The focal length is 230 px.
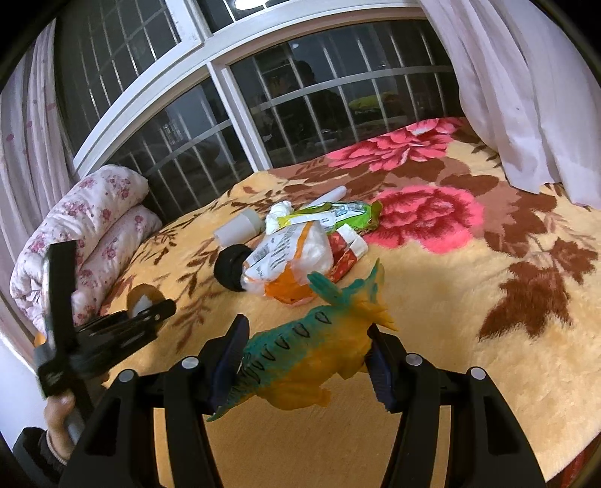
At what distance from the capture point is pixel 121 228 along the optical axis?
554 mm

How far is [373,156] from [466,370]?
19.66 inches

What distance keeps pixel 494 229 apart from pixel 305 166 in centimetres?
50.1

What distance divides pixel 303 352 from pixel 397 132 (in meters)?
0.613

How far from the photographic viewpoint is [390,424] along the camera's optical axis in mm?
106

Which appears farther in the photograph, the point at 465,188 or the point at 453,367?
the point at 465,188

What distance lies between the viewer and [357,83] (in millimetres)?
531

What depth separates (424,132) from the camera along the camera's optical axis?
47.1 cm

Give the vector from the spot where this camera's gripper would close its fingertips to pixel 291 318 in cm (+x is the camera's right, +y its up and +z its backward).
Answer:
(-1.3, -2.3, -10.4)

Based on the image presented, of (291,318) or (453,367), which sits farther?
(291,318)

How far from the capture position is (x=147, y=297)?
203 mm

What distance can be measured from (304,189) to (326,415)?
17.22 inches

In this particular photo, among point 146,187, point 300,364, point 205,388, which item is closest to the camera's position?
point 205,388

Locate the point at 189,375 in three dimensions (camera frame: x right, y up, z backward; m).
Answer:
(-0.039, -0.039, -0.065)

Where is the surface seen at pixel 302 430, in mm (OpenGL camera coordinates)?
(0, -111, -121)

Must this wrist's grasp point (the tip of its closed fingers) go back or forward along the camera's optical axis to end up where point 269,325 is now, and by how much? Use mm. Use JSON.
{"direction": "forward", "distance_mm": 105}

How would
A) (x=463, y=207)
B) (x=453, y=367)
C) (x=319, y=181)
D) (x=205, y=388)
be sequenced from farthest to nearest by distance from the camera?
(x=319, y=181)
(x=463, y=207)
(x=453, y=367)
(x=205, y=388)

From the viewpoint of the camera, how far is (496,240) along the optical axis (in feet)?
0.662

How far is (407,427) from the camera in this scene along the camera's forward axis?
0.148 feet

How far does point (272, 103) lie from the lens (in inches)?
23.61

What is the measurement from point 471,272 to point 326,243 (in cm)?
15.2

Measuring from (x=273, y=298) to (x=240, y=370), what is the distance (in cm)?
17.9

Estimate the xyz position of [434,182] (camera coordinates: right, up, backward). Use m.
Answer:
(0.225, 0.133, -0.331)

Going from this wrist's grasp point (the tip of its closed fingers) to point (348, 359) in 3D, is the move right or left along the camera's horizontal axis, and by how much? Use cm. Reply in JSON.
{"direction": "right", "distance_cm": 1.8}

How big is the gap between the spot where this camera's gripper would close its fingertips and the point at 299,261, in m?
0.085

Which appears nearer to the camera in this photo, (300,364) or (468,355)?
(300,364)

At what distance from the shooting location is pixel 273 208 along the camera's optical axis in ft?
1.228
